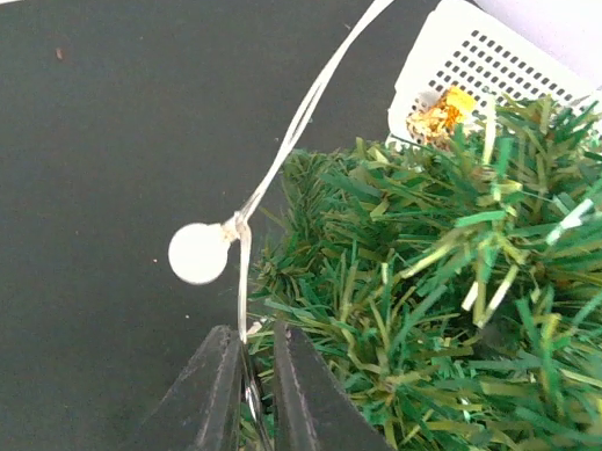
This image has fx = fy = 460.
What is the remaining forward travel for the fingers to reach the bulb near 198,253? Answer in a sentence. Along where the gripper points, the separation between its tips and the bulb near 198,253 is 8.8 inches.
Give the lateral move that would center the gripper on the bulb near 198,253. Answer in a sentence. The off-center distance of the bulb near 198,253 from the gripper centerline is 1.9 inches left.
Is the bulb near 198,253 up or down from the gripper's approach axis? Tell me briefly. Move down.
